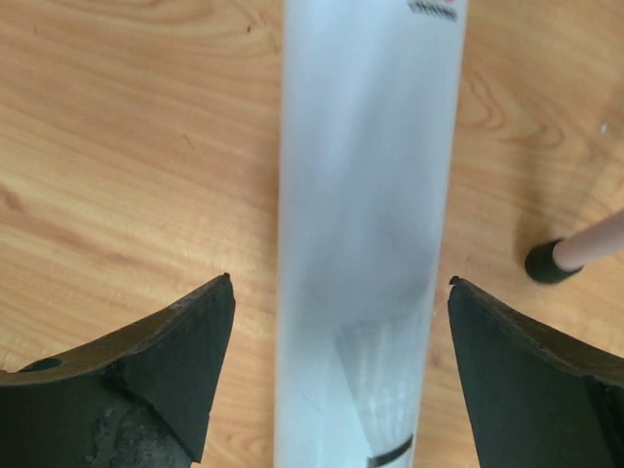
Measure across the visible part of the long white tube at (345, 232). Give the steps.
Real size ≈ 5.8 cm
Edge pixels: (280, 231), (441, 235)
Size in the image = √((441 - 280)² + (235 - 231)²) = 161 px
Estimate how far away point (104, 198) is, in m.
0.200
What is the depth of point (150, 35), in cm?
18.3
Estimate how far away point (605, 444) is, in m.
0.062
